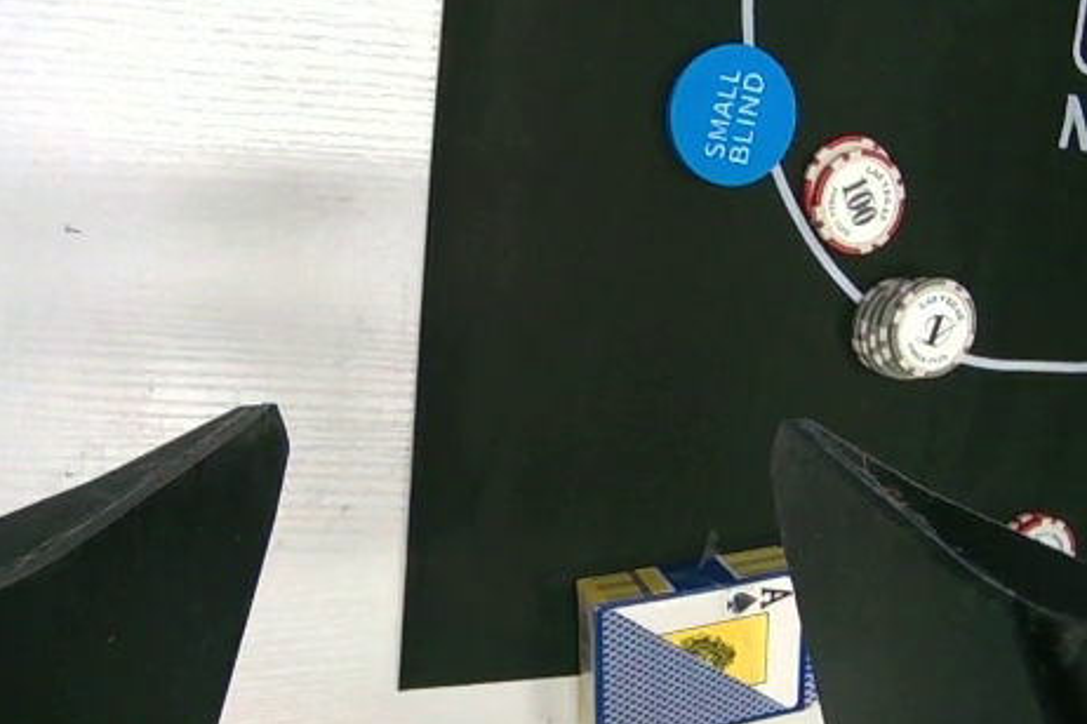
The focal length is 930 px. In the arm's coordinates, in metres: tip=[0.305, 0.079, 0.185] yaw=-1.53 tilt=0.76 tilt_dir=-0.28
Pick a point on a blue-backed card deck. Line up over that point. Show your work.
Blue-backed card deck: pixel (711, 675)
Where the gripper would land: (397, 293)
Gap right in the image ~ 0.116 m
Gap up in the image ~ -0.151 m
Image right, in the arm's axes = (cos(yaw), sin(yaw)) = (cos(-1.53), sin(-1.53)) = (0.041, -0.999)
Image up, in the arm's axes = (-sin(yaw), cos(yaw)) = (0.999, 0.041)
Move = gap right * image right + gap up * image up = 0.116 * (0.041, -0.999) + (-0.151) * (0.999, 0.041) = (-0.146, -0.122) m
Goal = tip + move = (0.305, 0.079) + (-0.146, -0.122) = (0.159, -0.043) m
Length of the move = sqrt((-0.146)**2 + (-0.122)**2) = 0.190 m
Lined up before the move (within 0.02 m)? 0.190 >= 0.02, so no
